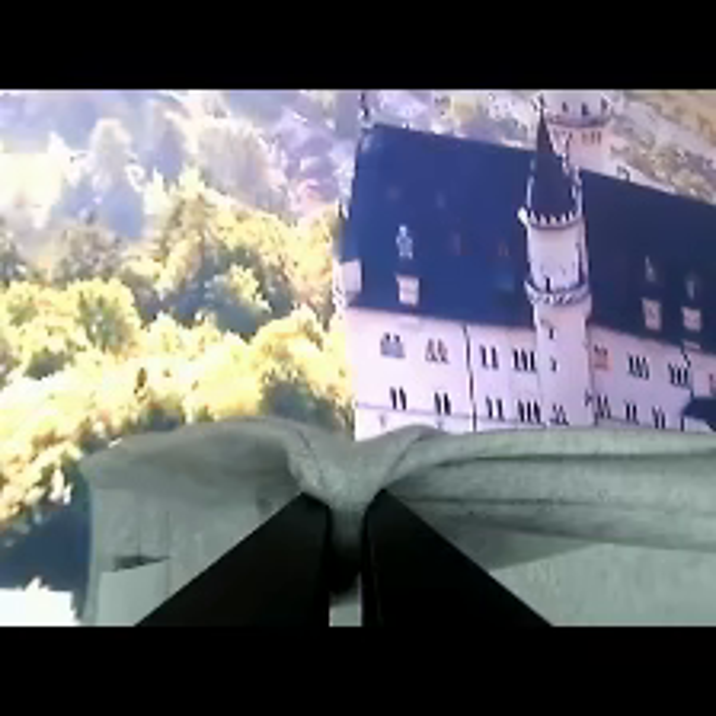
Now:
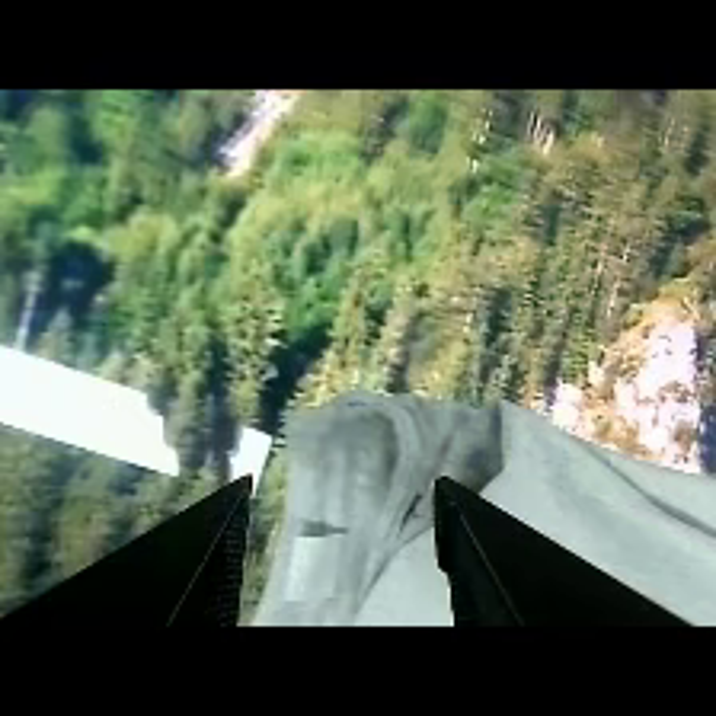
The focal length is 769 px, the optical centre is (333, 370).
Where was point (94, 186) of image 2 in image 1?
out of view
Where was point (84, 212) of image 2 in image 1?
out of view
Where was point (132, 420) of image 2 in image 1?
out of view
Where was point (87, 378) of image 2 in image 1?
out of view
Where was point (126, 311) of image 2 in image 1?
out of view
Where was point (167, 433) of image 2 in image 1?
out of view
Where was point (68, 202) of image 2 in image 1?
out of view
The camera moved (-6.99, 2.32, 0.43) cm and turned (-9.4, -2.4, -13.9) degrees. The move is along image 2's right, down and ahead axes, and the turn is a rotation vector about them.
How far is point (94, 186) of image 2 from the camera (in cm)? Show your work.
Match in image 1: out of view, so can't triangulate
Depth ≈ 31.5 cm
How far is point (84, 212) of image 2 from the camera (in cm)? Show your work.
Match in image 1: out of view, so can't triangulate
Depth ≈ 31.5 cm
